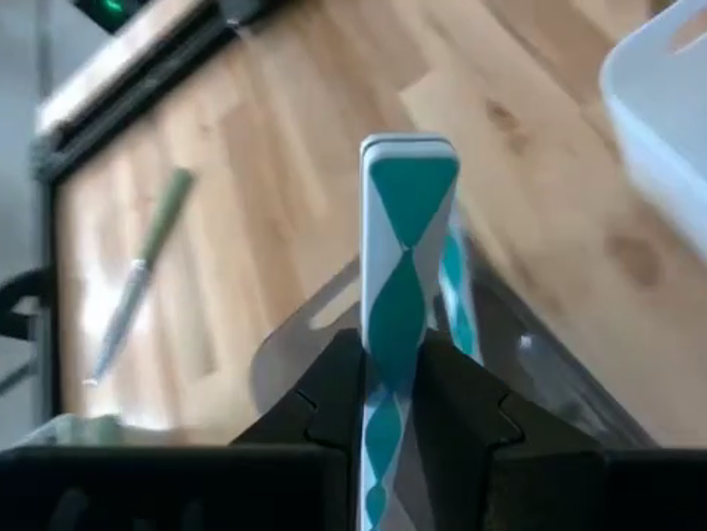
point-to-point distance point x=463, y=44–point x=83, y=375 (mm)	441
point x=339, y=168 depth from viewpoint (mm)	374
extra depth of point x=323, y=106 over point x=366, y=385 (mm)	311
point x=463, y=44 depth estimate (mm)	354
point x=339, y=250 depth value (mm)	351
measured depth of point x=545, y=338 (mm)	266
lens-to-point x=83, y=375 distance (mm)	446
